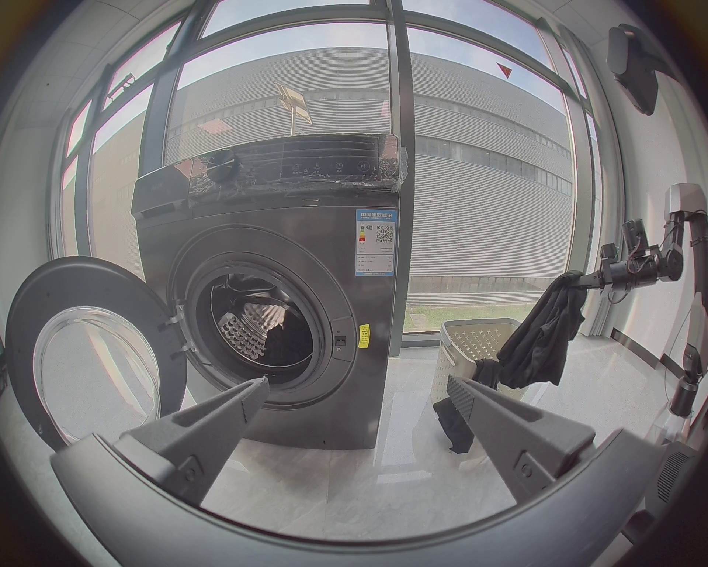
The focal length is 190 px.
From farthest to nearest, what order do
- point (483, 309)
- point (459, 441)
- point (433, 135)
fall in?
1. point (483, 309)
2. point (433, 135)
3. point (459, 441)

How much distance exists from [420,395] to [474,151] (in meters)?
1.214

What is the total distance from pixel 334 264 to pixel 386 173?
0.168 m

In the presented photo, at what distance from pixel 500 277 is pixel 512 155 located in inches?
28.75

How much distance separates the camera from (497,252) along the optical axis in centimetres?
94.0

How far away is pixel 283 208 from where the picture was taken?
28.5cm

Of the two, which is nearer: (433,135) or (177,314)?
(177,314)

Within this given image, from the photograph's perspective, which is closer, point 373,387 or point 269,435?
point 373,387

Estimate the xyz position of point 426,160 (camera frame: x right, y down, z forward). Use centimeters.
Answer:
(34.5, -58.3, 78.2)

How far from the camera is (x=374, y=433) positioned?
474 millimetres

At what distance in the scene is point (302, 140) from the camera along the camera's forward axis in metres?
0.257

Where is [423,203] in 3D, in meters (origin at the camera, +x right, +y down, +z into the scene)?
(0.335, -0.383, 0.851)

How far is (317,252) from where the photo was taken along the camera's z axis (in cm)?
31.0

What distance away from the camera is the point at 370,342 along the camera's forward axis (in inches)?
14.39

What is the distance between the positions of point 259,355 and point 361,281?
40.5cm

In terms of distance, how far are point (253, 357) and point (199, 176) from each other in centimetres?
47.1

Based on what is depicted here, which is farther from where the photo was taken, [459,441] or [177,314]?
[459,441]

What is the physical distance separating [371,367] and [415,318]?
2.498ft

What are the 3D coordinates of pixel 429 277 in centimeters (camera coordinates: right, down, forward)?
(41.0, -2.8, 99.4)

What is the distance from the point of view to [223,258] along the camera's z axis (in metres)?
0.319

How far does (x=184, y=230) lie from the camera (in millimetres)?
290

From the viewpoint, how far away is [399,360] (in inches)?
38.50

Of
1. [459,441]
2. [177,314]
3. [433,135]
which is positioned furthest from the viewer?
[433,135]
